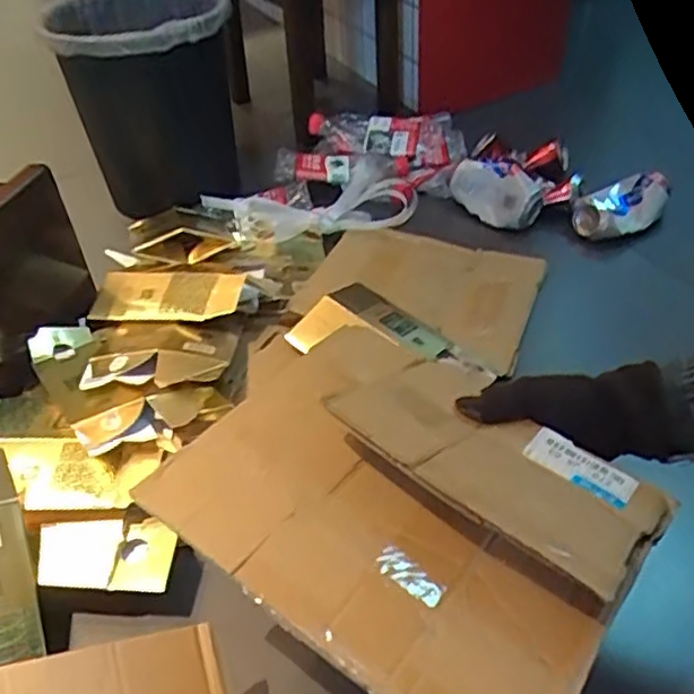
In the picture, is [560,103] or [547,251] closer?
[547,251]

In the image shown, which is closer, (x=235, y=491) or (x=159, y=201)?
(x=235, y=491)

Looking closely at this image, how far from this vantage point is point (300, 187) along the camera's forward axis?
116.9 cm

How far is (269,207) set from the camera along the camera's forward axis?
1.111 metres

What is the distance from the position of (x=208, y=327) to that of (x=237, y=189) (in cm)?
90.7

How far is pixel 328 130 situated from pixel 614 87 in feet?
1.875

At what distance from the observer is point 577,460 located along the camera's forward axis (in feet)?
1.625

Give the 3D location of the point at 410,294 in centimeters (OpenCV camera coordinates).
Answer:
(8.6, -7.1, 94.9)

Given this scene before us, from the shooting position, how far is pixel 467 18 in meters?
1.383

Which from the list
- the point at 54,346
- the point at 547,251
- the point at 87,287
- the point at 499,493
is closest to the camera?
the point at 499,493

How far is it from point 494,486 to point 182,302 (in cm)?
54.6

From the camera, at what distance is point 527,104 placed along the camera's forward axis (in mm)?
1391

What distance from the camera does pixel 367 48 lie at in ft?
5.475

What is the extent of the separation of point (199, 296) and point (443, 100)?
2.437 feet

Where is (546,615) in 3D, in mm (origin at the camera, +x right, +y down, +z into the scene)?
(117, 157, 413)

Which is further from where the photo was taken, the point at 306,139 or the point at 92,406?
the point at 306,139

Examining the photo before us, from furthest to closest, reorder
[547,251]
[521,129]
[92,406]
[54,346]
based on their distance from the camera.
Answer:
[521,129] > [547,251] > [54,346] > [92,406]

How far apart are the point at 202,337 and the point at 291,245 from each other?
29.2 cm

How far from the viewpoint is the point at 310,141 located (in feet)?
4.224

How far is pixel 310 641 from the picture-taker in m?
0.398

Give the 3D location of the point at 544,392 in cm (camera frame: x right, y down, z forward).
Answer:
(14.8, 3.4, 53.1)

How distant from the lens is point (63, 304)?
0.985 metres

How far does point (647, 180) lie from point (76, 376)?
0.898 meters
